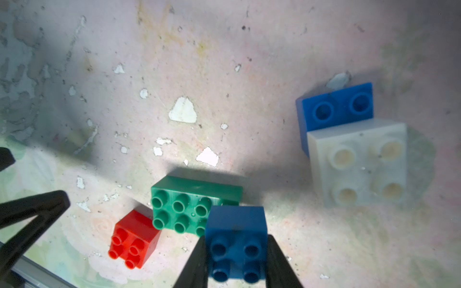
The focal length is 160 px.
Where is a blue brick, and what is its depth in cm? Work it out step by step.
Pixel: (235, 222)
Edge pixels: (206, 243), (267, 245)
Apparent span = √((267 − 206)² + (245 − 243)²) = 61 px
Actual span ≈ 3.1 cm
Distance from the camera = focal length × actual span / apparent span = 160 × 3.1 / 61 = 8.1 cm
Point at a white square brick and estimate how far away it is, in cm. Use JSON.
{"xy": [359, 162], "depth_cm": 6.7}
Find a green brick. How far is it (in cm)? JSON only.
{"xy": [184, 199], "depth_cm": 11.3}
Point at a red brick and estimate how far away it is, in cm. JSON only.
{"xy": [134, 239], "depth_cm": 13.3}
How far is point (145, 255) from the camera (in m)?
0.135
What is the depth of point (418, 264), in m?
0.114
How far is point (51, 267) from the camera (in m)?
0.199
